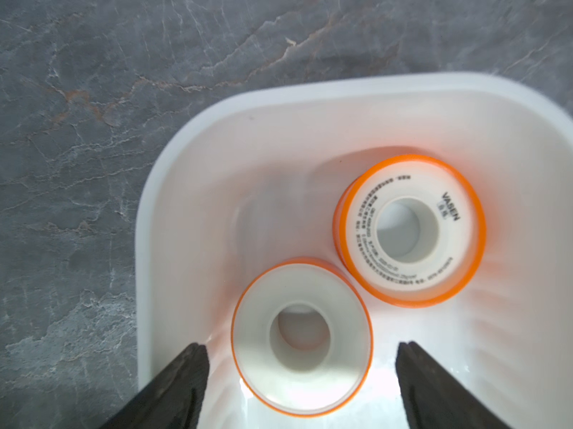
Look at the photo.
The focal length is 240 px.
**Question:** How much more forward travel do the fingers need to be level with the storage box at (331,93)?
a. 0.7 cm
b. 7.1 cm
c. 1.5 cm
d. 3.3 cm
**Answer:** d.

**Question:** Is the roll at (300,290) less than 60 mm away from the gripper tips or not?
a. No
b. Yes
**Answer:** b.

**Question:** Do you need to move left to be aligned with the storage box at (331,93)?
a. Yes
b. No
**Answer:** b.

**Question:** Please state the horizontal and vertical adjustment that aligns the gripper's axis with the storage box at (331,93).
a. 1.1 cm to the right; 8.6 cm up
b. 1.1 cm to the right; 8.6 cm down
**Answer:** a.

